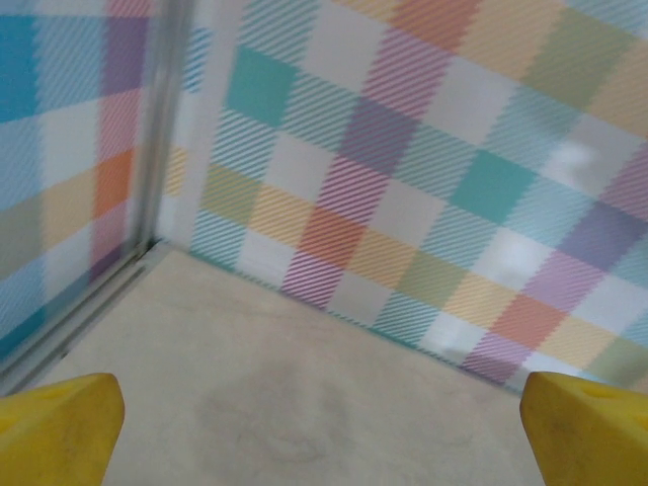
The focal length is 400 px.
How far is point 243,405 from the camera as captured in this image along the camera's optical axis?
1.588ft

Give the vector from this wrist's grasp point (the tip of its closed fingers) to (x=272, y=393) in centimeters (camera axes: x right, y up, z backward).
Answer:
(-6.0, -15.8, -42.0)

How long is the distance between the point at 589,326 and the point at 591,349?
50 mm

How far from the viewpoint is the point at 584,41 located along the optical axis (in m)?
0.45

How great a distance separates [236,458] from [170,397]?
0.10 metres

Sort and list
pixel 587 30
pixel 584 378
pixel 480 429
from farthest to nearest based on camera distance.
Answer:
pixel 584 378 → pixel 480 429 → pixel 587 30

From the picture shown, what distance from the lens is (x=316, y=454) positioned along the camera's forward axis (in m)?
0.47

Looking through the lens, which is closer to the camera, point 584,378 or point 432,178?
point 432,178

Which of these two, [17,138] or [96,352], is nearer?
[17,138]

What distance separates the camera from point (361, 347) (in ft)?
2.10

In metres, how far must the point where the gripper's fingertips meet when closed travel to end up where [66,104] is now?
0.44

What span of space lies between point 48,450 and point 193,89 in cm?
56.4

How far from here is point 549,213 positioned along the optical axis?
0.55 m

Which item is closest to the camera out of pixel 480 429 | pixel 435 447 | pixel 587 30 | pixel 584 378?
pixel 587 30

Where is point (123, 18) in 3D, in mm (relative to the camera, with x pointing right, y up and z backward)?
(-211, 244, -425)

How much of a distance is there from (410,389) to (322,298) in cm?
20.4

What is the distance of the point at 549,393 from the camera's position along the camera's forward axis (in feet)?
0.27

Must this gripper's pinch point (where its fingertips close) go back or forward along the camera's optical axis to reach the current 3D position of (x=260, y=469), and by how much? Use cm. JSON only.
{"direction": "forward", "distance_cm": 33.9}

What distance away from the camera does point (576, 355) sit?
0.66 meters

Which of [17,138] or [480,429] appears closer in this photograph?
[17,138]

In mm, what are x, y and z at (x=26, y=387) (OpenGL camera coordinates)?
(-314, -154, -423)

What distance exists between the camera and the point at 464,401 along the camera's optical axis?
0.62 m

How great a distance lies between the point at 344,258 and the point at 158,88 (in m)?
0.37

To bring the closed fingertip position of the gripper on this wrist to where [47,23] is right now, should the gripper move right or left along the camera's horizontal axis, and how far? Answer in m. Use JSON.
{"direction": "left", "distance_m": 0.234}

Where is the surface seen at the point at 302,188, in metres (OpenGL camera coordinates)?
(-0.024, 0.084, -0.602)

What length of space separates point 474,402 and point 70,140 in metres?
0.67

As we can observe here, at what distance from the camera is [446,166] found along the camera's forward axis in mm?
547
